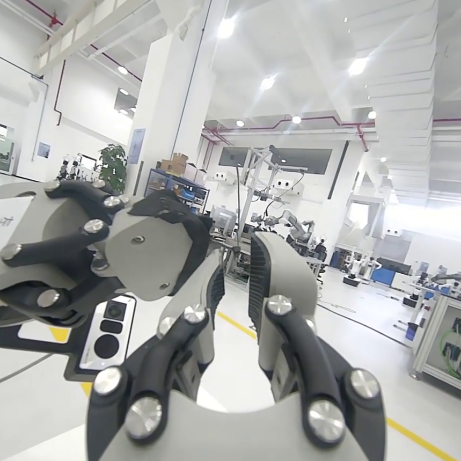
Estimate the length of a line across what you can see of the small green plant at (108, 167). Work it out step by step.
True span: about 62.8 cm
Edges: (96, 167), (125, 168)
Span in the image = sqrt((125 - 96)^2 + (168 - 167)^2) = 29 px
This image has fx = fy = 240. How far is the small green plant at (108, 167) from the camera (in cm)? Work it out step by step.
Distance = focal length * true span / span in the image = 240 * 62.8 / 29 = 519.7 cm
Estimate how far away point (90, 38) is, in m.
5.460
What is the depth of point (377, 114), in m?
4.860
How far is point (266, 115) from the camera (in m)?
6.661
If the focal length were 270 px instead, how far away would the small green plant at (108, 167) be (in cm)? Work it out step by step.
Distance = focal length * true span / span in the image = 270 * 62.8 / 29 = 584.7 cm
